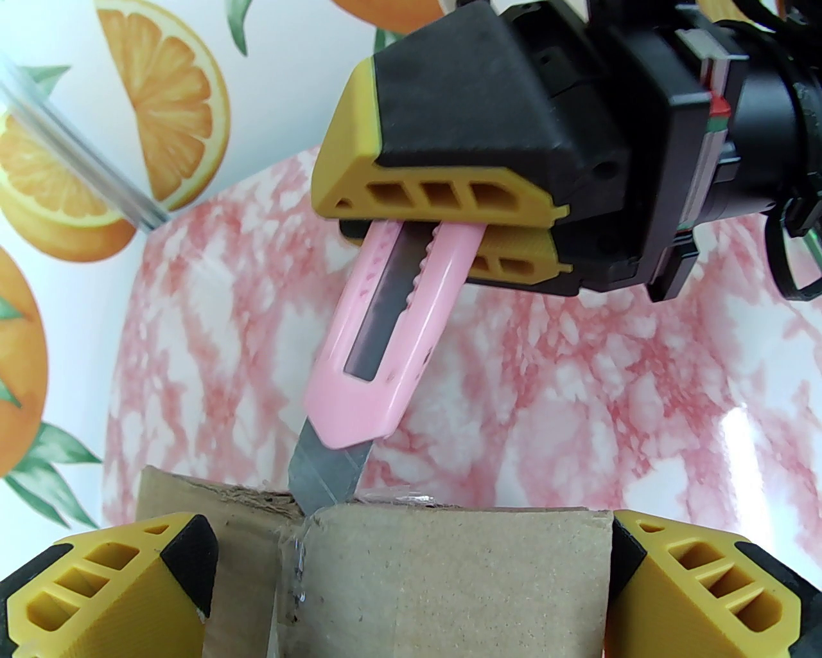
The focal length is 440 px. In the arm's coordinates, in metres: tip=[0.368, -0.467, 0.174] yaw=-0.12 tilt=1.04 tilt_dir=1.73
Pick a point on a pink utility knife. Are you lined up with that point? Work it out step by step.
Pink utility knife: pixel (384, 322)
Where the gripper would land, going straight down: (377, 530)
Offset right in the image ≈ 0.009 m
Offset up in the image ≈ 0.045 m
Image right, in the arm's axes = (cos(yaw), sin(yaw)) = (cos(-0.12), sin(-0.12)) = (0.993, -0.120)
Image up, in the arm's axes = (-sin(yaw), cos(yaw)) = (0.120, 0.993)
Move = offset right × image right + offset up × image up = 0.009 × (0.993, -0.120) + 0.045 × (0.120, 0.993) = (0.014, 0.044) m
Goal = tip + move = (0.368, -0.467) + (0.014, 0.044) = (0.382, -0.423) m
Distance to move = √(0.014² + 0.044²) = 0.046 m
Lined up (within 0.02 m)? 0.046 ≥ 0.02, so no
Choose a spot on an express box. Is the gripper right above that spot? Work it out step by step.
Express box: pixel (450, 579)
Where the gripper would land, going straight down: (377, 530)
Offset right in the image ≈ 0.021 m
Offset up in the image ≈ -0.012 m
Image right, in the arm's axes = (cos(yaw), sin(yaw)) = (cos(-0.12), sin(-0.12)) = (0.993, -0.120)
Image up, in the arm's axes = (-sin(yaw), cos(yaw)) = (0.120, 0.993)
Move = offset right × image right + offset up × image up = 0.021 × (0.993, -0.120) + (-0.012) × (0.120, 0.993) = (0.019, -0.014) m
Goal = tip + move = (0.368, -0.467) + (0.019, -0.014) = (0.387, -0.481) m
Distance to move = √(0.019² + (-0.014)²) = 0.024 m
Lined up (within 0.02 m)? 0.024 ≥ 0.02, so no
